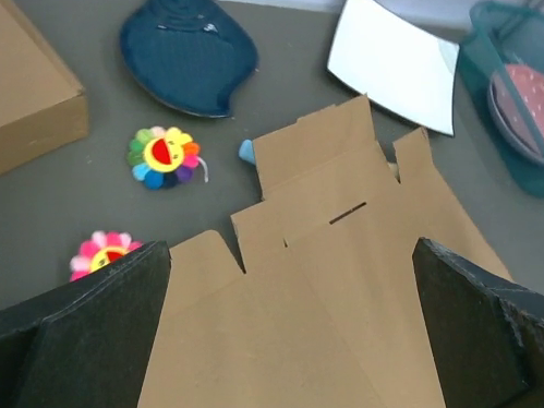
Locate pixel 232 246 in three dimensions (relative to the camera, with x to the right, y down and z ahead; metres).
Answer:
(-0.040, 0.043, 0.441)

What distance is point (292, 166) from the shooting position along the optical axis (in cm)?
47.5

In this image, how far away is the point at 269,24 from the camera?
0.596 m

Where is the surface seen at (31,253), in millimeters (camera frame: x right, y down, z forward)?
(-207, 42, 371)

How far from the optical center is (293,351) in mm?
416

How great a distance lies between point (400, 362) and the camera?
452 millimetres

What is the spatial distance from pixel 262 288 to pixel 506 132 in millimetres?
478

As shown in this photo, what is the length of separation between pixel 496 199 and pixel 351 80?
0.278 m

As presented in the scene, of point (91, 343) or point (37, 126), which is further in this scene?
point (37, 126)

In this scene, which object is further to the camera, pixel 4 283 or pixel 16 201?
pixel 16 201

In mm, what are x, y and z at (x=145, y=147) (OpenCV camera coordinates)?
(-127, -57, 431)

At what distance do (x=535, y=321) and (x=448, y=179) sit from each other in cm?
56.3

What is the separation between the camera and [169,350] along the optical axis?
14.86 inches

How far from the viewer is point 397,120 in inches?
23.84

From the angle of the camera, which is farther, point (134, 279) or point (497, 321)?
point (134, 279)

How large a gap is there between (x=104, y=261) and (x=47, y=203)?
82 millimetres

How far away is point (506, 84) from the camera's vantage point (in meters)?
0.612

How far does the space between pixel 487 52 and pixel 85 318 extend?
714 millimetres

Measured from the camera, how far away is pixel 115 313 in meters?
0.107

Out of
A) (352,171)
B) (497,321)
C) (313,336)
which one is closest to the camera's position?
(497,321)

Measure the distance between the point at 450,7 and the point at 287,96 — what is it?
17.54 inches

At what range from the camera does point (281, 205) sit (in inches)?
18.72

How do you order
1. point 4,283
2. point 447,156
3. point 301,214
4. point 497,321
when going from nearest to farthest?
point 497,321 → point 4,283 → point 301,214 → point 447,156
